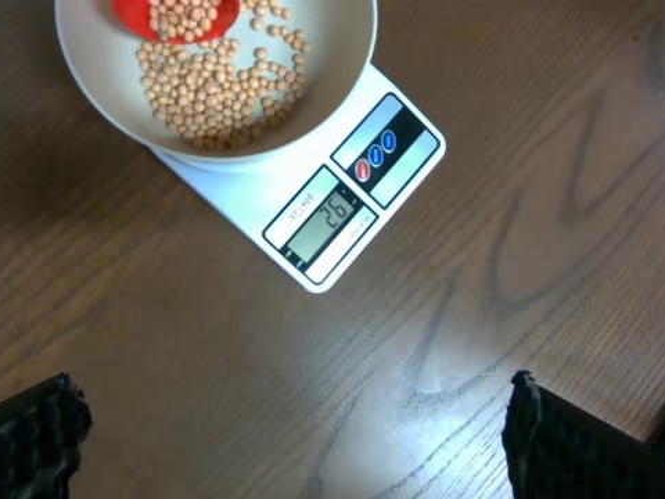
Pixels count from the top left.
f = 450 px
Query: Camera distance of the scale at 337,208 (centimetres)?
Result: The scale at 337,208 sits about 32.0 cm away.
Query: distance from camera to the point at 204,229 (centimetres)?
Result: 32.1 cm from the camera.
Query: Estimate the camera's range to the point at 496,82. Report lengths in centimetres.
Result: That's 36.6 cm.
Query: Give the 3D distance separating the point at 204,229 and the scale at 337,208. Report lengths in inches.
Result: approx 3.8 in
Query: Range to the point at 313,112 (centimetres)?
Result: That's 27.3 cm.
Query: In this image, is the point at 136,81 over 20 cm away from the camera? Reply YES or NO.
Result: YES
